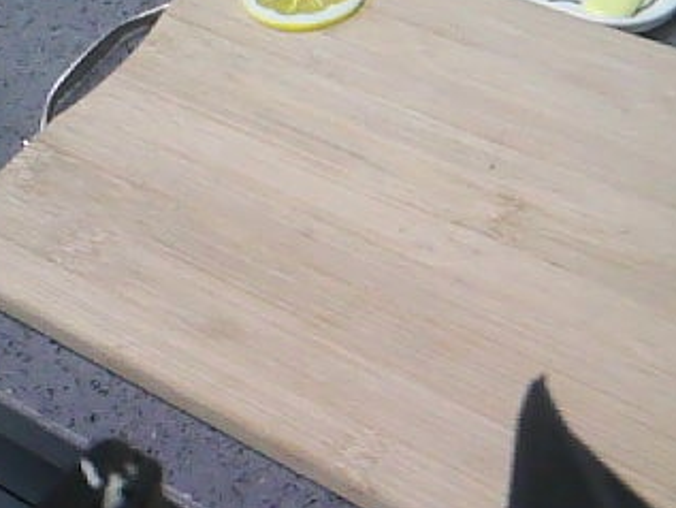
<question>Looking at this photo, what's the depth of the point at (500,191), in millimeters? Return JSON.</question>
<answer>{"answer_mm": 402}</answer>
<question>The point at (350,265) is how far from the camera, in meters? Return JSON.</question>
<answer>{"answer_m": 0.383}</answer>
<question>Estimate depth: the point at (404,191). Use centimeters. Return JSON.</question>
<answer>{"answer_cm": 40.3}</answer>
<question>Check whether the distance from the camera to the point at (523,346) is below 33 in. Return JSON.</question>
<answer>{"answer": true}</answer>
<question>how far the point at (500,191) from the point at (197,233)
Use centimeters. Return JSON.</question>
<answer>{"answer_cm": 11.6}</answer>
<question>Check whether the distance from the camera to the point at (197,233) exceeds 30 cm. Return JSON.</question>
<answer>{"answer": true}</answer>
